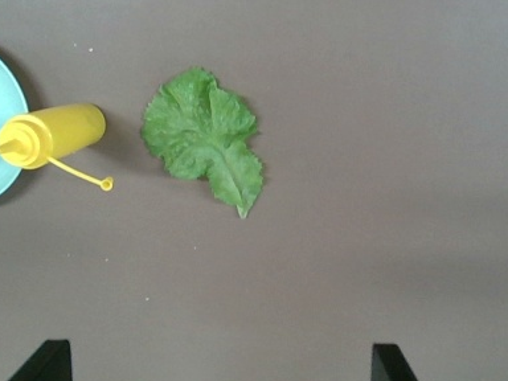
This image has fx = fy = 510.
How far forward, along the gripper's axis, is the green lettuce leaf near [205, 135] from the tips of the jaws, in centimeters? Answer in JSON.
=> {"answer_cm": 40.0}
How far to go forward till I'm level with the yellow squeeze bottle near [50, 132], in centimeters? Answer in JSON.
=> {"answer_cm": 29.2}
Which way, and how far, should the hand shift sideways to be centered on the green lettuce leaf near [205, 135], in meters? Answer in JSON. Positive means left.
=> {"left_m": 0.044}
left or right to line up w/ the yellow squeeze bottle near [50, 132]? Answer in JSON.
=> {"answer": "left"}
